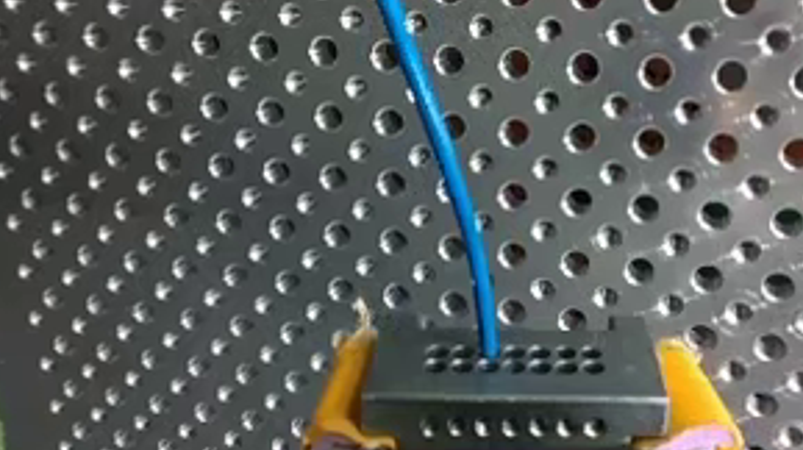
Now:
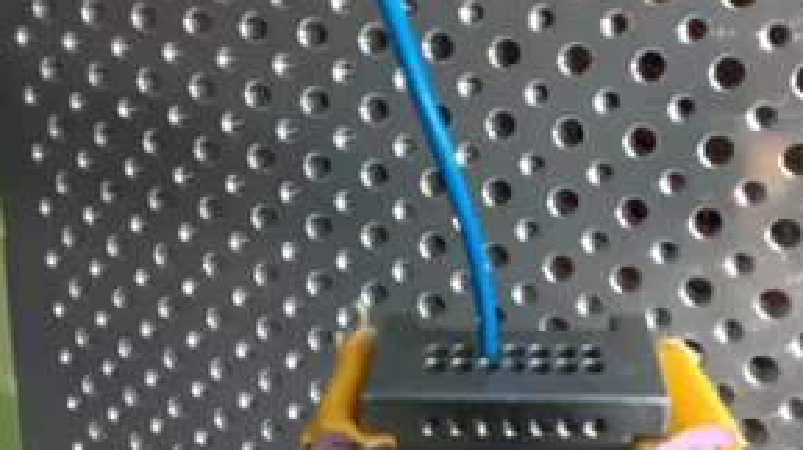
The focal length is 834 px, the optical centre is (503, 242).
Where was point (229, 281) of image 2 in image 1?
[200, 284]
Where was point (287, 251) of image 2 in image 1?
[254, 253]
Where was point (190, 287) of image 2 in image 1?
[162, 291]
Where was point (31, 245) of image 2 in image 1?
[2, 260]
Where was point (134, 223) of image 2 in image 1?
[102, 233]
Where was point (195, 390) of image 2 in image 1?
[174, 389]
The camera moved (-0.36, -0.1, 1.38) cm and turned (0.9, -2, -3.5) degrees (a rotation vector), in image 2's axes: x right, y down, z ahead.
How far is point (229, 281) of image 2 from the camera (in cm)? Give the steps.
Match in image 1: (200, 284)
Lens distortion: small
Without the rotation = (200, 284) rotated by (-0.9, 2, 3.5) degrees = (230, 279)
Shift in y = 279 − 281 = -2 px, too small to triangulate
Depth by eye ≈ 28.7 cm
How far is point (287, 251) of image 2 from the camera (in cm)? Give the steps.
Match in image 1: (254, 253)
Lens distortion: small
Without the rotation = (254, 253) rotated by (-0.9, 2, 3.5) degrees = (285, 252)
Shift in x = 285 − 287 = -2 px, too small to triangulate
Depth by eye ≈ 27.7 cm
